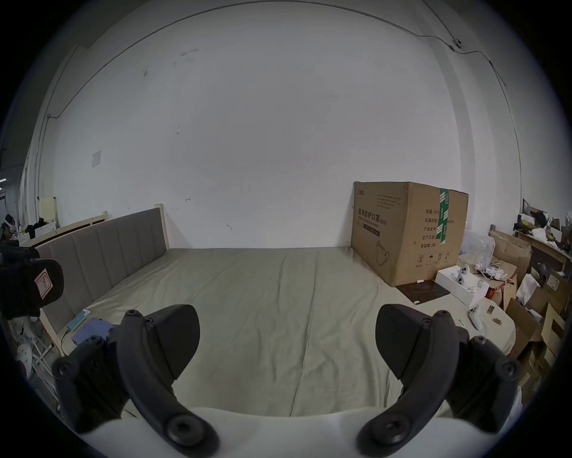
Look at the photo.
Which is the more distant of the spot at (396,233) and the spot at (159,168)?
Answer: spot at (159,168)
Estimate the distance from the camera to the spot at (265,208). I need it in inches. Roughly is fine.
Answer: 47
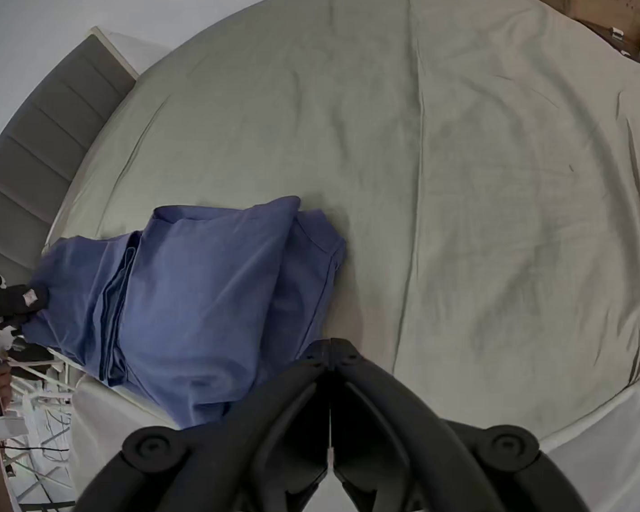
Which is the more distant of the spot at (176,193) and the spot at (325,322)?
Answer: spot at (176,193)
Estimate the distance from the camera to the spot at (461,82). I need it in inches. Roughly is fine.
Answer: 8
